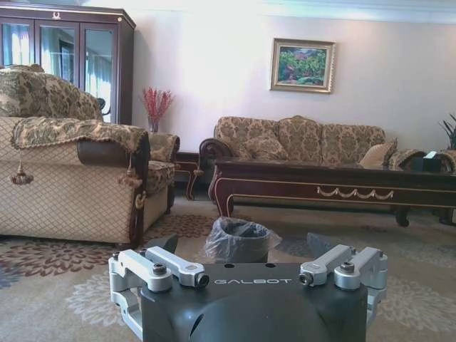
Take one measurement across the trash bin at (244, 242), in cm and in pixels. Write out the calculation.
Physical size ≈ 26.3 cm
Edges: (207, 238), (274, 246)
Size in pixels = √((274 − 207)² + (246 − 238)²) = 67 px
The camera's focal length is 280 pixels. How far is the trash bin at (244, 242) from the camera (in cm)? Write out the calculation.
Depth = focal length × physical size / size in pixels = 280 × 26.3 / 67 = 109.9 cm
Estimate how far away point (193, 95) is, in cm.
367.8
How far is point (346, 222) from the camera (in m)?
2.419
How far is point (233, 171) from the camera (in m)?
1.658
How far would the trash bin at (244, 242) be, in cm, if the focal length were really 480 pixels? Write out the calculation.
Depth = focal length × physical size / size in pixels = 480 × 26.3 / 67 = 188.4 cm
